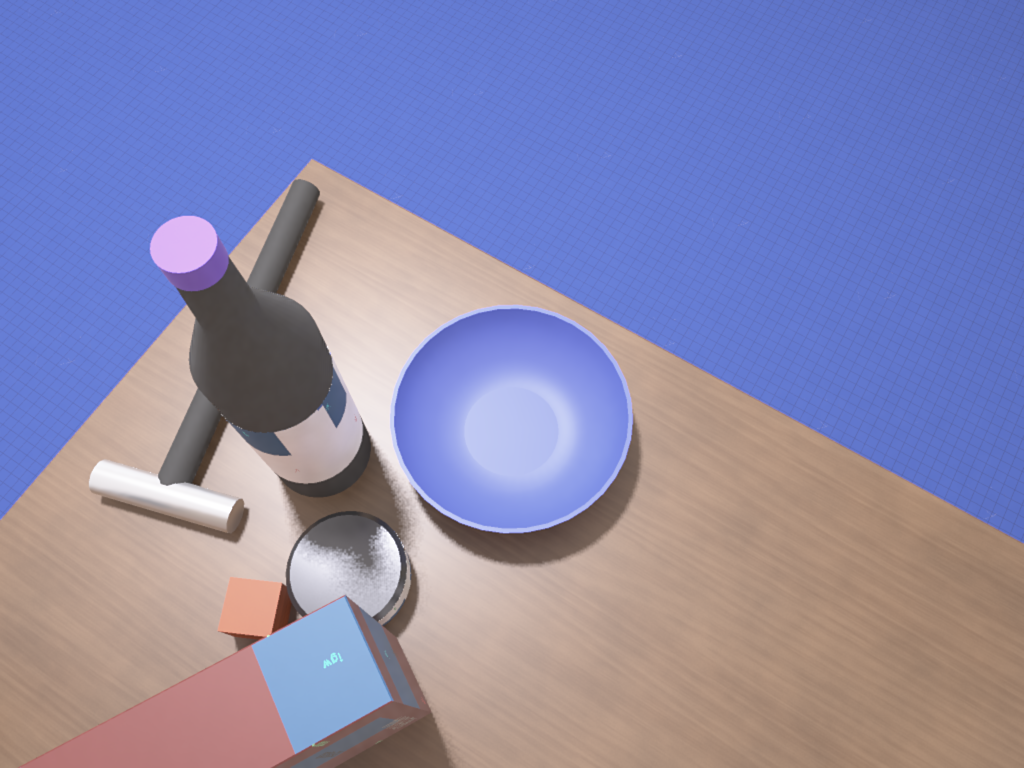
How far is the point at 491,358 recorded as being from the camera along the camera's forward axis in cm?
68.1

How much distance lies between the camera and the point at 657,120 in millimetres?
1918

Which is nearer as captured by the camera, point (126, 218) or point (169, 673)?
point (169, 673)

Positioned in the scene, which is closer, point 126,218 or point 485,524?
point 485,524

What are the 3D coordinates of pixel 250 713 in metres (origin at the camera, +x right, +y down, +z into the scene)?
(-0.123, 0.155, 0.401)

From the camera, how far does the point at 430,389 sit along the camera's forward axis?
2.178ft

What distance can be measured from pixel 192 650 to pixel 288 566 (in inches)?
3.74

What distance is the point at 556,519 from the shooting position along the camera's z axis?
0.60 m

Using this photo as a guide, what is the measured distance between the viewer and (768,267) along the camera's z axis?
177.3 cm

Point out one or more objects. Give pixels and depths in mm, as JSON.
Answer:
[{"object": "can", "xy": [349, 565], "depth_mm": 595}, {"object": "cube", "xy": [254, 608], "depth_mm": 583}]

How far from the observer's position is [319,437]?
1.794ft

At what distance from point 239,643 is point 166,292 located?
1310 mm

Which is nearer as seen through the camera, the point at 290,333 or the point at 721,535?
the point at 290,333

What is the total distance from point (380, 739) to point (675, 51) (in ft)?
5.95

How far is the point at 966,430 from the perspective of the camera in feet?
5.36

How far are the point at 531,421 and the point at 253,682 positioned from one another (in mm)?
317

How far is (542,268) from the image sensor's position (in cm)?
177.3

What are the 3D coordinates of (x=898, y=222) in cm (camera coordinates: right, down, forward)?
(82.2, -34.4, 181.4)
